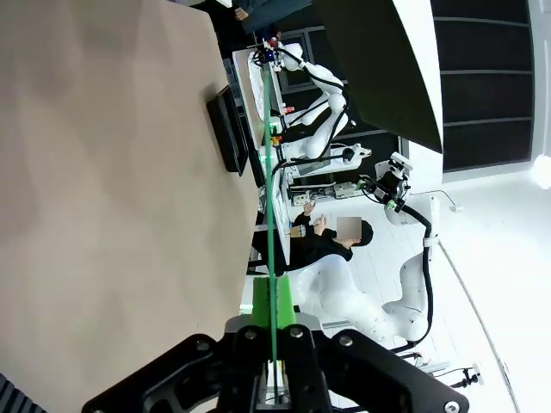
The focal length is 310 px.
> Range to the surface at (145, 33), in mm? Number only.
365
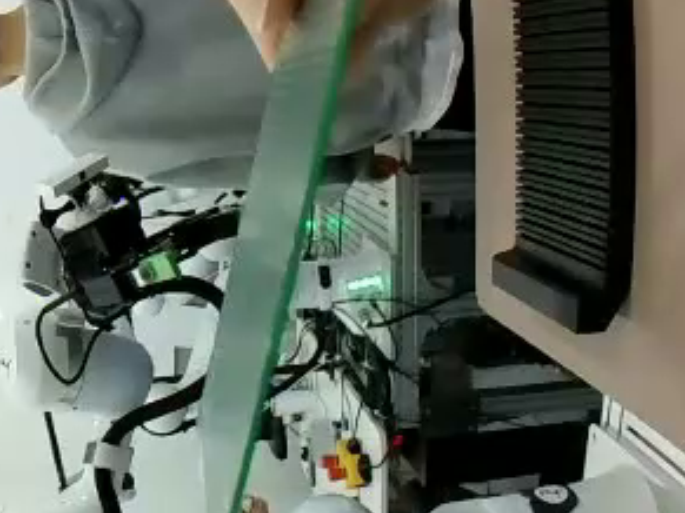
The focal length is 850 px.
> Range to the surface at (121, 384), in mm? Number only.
880
